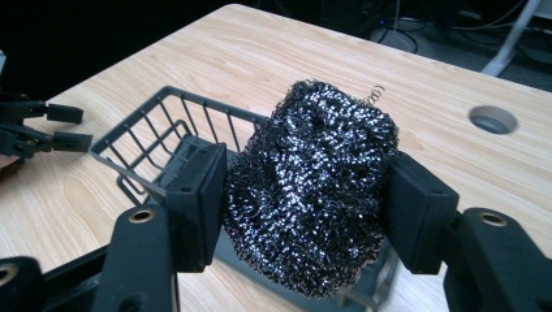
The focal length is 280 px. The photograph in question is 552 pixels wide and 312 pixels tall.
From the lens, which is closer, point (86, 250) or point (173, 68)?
point (86, 250)

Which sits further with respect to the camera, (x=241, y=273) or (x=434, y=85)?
(x=434, y=85)

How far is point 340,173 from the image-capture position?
0.079 meters

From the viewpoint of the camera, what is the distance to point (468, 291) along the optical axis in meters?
0.064

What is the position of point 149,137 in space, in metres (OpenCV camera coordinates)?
(-0.168, -0.025, 0.375)

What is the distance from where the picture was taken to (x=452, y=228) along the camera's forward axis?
7.0cm

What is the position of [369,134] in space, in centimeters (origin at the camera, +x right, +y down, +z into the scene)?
(2.7, -0.6, 8.0)

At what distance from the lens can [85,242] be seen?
282 millimetres

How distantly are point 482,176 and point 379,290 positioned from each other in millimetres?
172

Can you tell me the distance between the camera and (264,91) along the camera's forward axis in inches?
16.06

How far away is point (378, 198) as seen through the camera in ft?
0.279

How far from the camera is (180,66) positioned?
0.480 meters

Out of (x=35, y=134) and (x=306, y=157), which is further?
(x=35, y=134)

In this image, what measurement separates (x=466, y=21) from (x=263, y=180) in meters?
2.076

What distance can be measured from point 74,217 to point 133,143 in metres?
0.112

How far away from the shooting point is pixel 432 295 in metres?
0.218

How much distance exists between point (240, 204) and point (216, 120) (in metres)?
0.307
